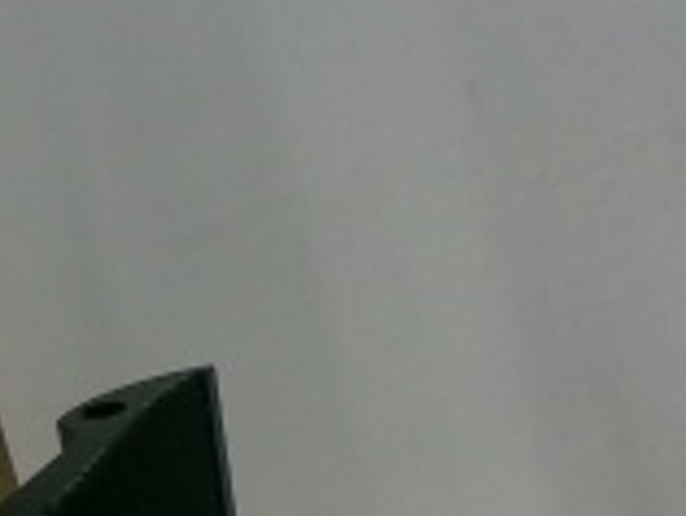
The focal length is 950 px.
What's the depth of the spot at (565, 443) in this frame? Maybe 0.266 meters.
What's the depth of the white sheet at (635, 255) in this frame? Maybe 0.270 meters.
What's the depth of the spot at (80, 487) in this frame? Maybe 0.077 meters.
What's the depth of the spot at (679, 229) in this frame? Maybe 0.269 meters.
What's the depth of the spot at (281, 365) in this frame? Maybe 0.285 meters.
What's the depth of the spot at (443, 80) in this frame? Maybe 0.288 meters.
